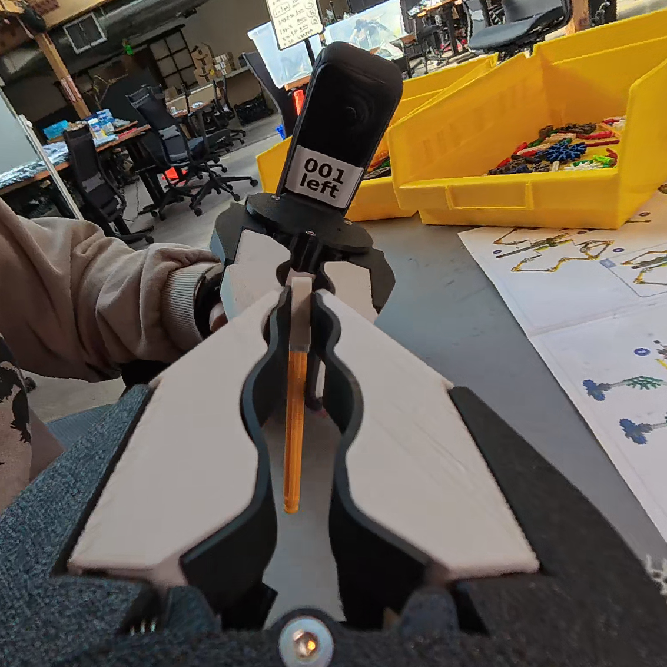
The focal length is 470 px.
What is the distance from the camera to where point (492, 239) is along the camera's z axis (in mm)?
431

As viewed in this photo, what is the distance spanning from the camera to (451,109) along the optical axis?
0.51 metres

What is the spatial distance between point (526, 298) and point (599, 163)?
0.718ft

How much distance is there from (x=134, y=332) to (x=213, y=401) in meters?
0.33

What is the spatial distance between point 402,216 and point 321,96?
0.32 meters

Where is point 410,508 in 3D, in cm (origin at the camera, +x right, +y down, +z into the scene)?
(1.1, 2.7, 7.2)

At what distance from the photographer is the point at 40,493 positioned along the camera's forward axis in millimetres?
70

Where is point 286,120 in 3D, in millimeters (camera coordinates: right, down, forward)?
(-296, -1318, 2967)

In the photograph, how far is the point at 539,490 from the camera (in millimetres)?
76

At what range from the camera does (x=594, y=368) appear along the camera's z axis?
0.862ft

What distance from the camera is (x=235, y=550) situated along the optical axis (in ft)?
0.22

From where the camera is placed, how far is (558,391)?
0.26 m

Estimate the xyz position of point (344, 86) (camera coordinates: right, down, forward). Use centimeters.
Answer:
(0.5, -11.8, 23.1)

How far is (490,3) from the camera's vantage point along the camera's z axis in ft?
12.53

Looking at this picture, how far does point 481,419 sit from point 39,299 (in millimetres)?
408

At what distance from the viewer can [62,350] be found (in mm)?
405
